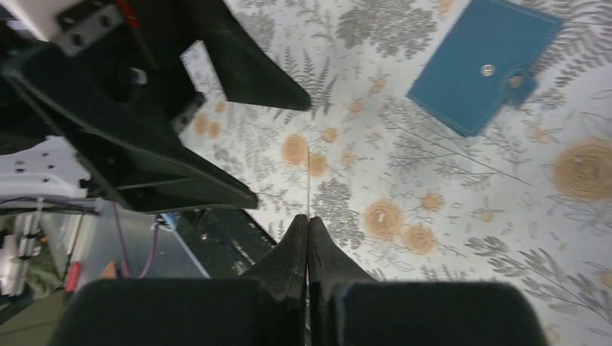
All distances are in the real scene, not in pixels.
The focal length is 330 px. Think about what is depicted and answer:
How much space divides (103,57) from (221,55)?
73 millimetres

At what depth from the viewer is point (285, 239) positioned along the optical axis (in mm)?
105

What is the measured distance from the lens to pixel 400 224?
322 mm

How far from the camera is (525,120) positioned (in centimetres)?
26.3

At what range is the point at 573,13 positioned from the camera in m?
0.248

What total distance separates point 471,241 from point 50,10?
0.324 m

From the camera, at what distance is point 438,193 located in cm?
30.1

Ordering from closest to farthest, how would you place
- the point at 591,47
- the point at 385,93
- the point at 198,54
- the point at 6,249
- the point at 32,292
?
the point at 591,47
the point at 385,93
the point at 198,54
the point at 6,249
the point at 32,292

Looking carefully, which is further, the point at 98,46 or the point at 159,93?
the point at 159,93

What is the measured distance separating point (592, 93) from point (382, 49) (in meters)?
0.186

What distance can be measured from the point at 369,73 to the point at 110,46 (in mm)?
250

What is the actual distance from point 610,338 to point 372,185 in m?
0.215

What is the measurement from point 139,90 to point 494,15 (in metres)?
0.276

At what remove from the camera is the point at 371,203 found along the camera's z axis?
1.124 feet

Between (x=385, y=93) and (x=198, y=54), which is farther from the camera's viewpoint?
(x=198, y=54)

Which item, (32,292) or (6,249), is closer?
(6,249)

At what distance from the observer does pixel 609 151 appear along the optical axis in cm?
22.9

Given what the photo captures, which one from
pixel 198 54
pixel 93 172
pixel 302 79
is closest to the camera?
pixel 93 172

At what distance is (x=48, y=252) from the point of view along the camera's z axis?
1.212 metres

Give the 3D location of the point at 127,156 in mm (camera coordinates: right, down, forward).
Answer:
(-98, -9, 180)

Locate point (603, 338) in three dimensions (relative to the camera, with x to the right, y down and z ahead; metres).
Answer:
(0.210, 0.117, 0.223)

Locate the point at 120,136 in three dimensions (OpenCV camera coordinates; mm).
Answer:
(-88, -17, 155)

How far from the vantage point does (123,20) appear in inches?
7.23
